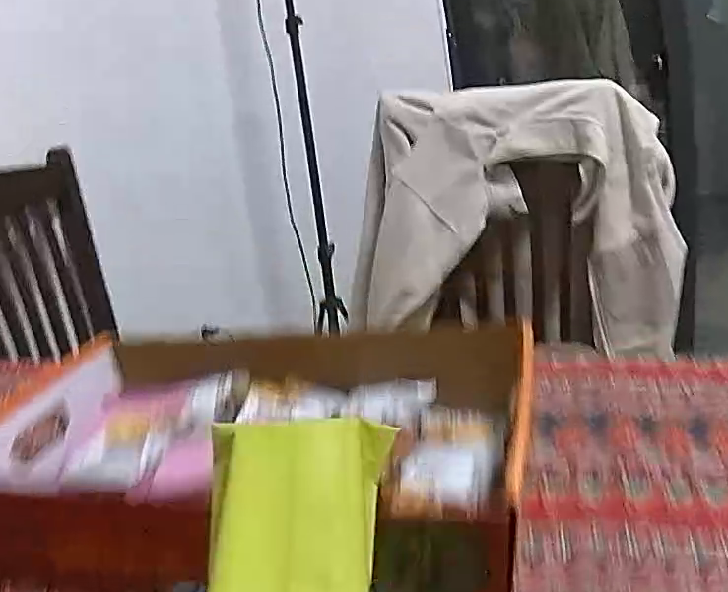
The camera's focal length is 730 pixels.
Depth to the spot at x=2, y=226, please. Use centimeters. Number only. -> 104.4
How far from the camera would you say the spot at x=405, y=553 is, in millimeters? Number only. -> 285
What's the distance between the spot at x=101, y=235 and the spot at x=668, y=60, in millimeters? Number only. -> 1448
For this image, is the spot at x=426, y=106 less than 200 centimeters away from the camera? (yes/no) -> yes
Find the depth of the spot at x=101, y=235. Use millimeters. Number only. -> 1361
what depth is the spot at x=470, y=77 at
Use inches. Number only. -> 75.0
